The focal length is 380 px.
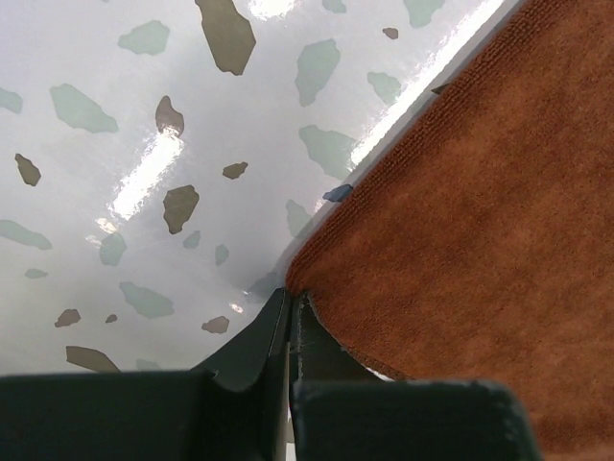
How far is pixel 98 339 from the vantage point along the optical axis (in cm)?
14.9

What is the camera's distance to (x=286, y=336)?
97 millimetres

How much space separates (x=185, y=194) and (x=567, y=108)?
136mm

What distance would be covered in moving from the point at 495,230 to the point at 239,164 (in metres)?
0.101

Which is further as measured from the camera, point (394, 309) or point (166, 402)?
point (394, 309)

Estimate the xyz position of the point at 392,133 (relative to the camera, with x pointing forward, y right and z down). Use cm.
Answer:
(13.0, 2.8, -3.5)

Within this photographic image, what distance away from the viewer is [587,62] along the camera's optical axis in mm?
123

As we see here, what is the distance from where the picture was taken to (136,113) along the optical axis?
4.58 inches

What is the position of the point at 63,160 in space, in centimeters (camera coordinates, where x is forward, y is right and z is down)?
(11.9, -8.0, -2.3)

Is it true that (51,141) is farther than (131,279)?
No

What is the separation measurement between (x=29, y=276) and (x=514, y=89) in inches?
7.19

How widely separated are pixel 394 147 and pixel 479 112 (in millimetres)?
31

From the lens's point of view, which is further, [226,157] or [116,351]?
[116,351]

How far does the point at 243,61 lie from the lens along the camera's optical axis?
114 millimetres

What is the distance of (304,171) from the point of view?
13.1 centimetres

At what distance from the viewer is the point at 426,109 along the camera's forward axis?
0.419 ft

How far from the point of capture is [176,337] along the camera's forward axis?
0.153 meters

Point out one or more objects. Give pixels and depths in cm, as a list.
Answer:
- towel (480, 221): 14.4 cm
